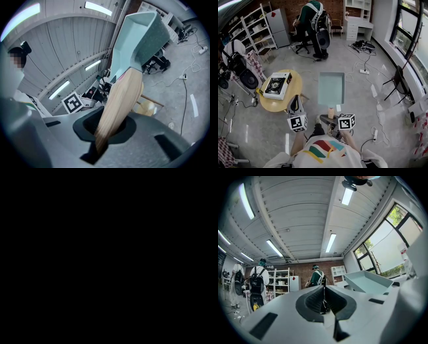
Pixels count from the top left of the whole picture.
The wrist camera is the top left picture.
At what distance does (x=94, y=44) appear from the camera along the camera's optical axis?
86.45 inches

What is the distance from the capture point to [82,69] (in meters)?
2.903

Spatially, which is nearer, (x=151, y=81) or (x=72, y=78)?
(x=151, y=81)

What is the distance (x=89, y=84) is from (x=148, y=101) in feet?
16.711

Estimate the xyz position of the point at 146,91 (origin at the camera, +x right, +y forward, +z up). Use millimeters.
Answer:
(1364, 1362, -312)

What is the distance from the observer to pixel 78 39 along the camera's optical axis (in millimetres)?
1371

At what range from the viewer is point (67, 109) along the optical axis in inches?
5.48

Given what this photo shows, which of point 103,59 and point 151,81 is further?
point 103,59

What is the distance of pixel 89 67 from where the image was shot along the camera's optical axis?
263.6 cm

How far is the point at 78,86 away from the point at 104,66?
295.7 cm

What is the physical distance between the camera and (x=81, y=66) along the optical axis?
260.6 cm

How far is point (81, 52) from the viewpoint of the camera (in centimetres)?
197.3

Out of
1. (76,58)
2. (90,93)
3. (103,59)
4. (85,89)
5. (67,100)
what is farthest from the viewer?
(85,89)

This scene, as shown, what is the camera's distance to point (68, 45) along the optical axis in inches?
48.69

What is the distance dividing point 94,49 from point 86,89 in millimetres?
4178

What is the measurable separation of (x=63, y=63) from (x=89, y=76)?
109.11 inches

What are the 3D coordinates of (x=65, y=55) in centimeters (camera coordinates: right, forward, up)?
(-151.7, 143.3, 100.0)
